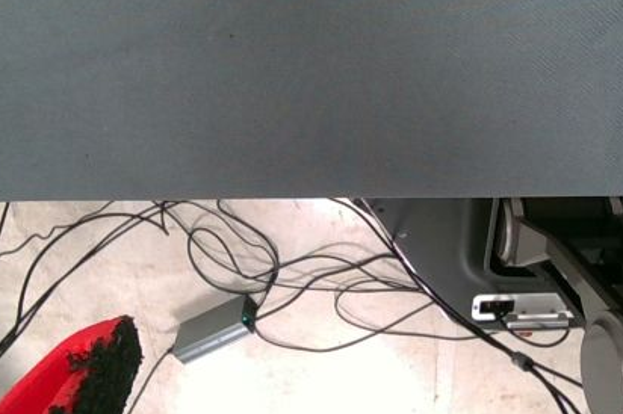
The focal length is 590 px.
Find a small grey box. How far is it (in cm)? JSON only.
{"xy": [229, 322], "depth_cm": 140.1}
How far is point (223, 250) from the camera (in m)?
1.352
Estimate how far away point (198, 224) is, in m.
1.309
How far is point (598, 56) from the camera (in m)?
0.197
